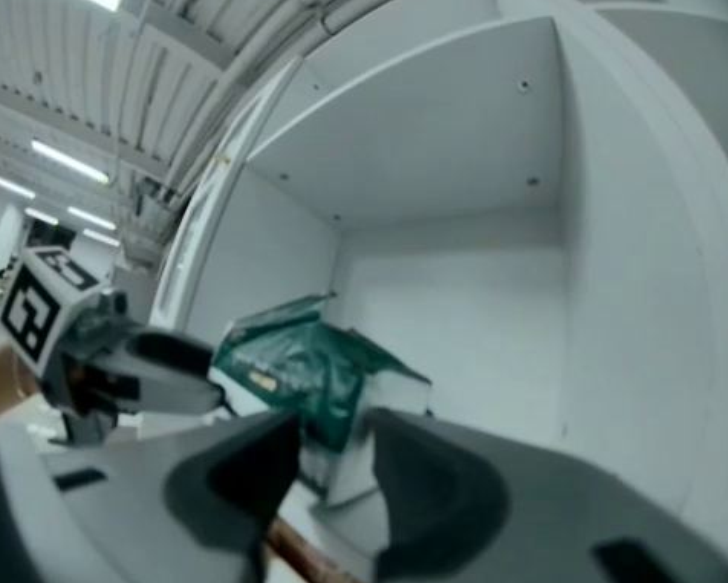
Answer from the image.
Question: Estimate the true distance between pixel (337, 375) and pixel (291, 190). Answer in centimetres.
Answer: The distance is about 34 cm.

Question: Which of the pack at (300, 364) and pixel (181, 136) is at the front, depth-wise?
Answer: Going with the pack at (300, 364).

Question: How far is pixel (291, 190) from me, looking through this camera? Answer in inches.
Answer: Around 14 in.

